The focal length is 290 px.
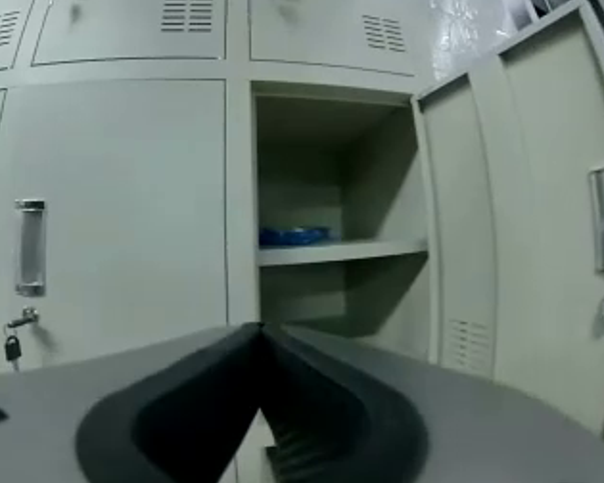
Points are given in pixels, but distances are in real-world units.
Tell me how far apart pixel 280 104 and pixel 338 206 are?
431 mm

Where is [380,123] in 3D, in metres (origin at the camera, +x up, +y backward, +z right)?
(0.226, -0.534, 0.159)

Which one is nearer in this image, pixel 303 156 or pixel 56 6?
pixel 56 6

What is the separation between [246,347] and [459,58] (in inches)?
25.75

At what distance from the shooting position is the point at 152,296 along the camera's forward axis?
0.289m

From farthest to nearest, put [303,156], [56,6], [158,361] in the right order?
1. [303,156]
2. [56,6]
3. [158,361]

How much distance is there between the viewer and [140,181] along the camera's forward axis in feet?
0.918

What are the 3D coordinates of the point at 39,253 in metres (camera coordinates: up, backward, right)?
(-0.027, -0.248, -0.286)

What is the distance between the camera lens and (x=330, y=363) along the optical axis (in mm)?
85

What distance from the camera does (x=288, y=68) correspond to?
1.066ft

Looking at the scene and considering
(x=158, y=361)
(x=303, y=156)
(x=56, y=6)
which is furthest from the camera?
(x=303, y=156)

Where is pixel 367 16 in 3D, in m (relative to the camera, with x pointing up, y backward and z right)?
(0.336, -0.359, 0.111)

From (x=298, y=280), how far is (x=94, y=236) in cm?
55.3

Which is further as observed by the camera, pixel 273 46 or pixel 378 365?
pixel 273 46

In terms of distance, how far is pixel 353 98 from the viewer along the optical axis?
37.7cm

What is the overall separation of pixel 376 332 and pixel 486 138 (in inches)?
18.29

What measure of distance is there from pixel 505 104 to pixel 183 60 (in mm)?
379

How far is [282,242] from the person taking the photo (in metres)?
0.522

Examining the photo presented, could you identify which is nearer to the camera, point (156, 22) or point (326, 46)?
point (156, 22)

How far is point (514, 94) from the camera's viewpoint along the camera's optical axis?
258mm

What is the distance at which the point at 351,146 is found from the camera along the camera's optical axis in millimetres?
676

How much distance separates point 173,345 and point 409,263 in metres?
0.488

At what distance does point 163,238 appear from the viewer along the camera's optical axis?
0.952 ft
